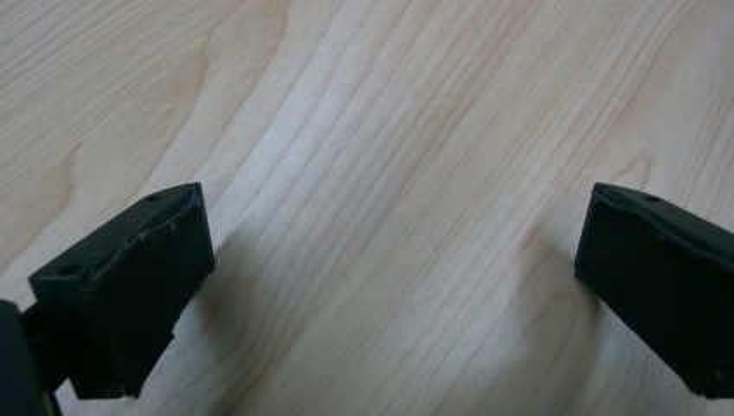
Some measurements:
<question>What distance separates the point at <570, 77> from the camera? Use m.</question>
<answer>0.117 m</answer>
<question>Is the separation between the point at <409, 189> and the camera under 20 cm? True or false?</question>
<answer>True</answer>
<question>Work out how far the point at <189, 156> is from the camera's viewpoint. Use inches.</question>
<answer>4.2 in</answer>
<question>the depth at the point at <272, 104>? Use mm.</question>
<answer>113 mm</answer>
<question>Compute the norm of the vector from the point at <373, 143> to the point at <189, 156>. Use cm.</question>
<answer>5.2 cm</answer>
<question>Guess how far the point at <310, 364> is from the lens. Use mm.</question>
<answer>85 mm</answer>
